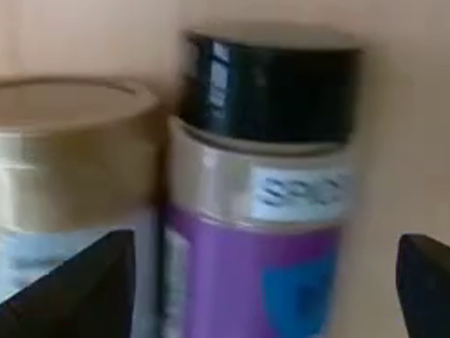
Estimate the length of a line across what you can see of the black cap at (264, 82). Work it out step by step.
Physical span ≈ 4.0 cm
Edge pixels: (183, 76), (356, 89)
Span in the image = √((356 - 183)² + (89 - 76)²) = 173 px
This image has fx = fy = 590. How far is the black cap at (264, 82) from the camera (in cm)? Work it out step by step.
Depth = focal length · physical span / span in the image = 590 · 4.0 / 173 = 13.6 cm
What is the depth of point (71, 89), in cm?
16.6
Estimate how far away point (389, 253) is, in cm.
18.6
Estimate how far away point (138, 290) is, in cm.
14.9
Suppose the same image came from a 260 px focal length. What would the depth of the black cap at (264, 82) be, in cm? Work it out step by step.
Depth = focal length · physical span / span in the image = 260 · 4.0 / 173 = 6.0 cm
